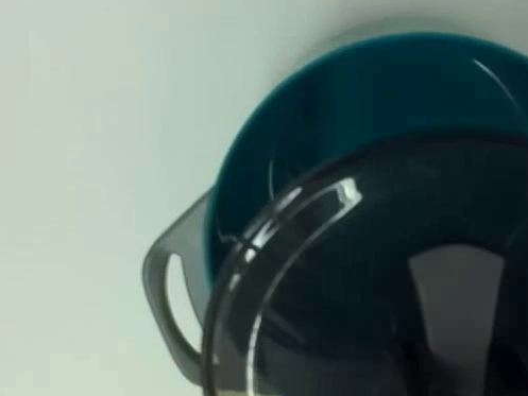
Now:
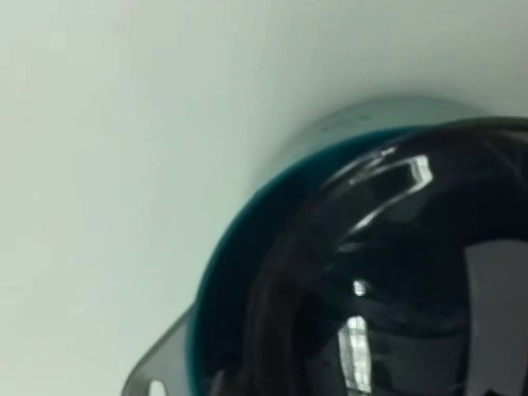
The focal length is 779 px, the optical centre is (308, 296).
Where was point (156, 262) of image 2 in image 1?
[173, 163]
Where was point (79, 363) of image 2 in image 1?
[92, 253]
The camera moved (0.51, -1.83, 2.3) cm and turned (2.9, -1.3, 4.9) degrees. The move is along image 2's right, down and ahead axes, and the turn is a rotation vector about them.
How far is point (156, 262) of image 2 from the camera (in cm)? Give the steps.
In image 1: (173, 163)
Lens distortion: small
Corrected for the turn = (173, 163) rotated by (-2.9, 1.3, -4.9) degrees = (183, 215)
Shift in y = 215 - 262 = -47 px
Pixels from centre = 215 - 296 = -81 px
Depth = (focal length * move down - pixels from centre * move ahead) / shift = (779 * (-1.83) - (-81) * 2.3) / (-47) = (-1425.57 - (-186.3)) / (-47) = -1239.27 / (-47) = 26.4 cm
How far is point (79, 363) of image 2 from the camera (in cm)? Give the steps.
In image 1: (92, 253)
Lens distortion: small
Corrected for the turn = (92, 253) rotated by (-2.9, 1.3, -4.9) degrees = (110, 310)
Shift in y = 310 - 363 = -53 px
Pixels from centre = 310 - 296 = 14 px
Depth = (focal length * move down - pixels from centre * move ahead) / shift = (779 * (-1.83) - 14 * 2.3) / (-53) = (-1425.57 - 32.2) / (-53) = -1457.77 / (-53) = 27.5 cm
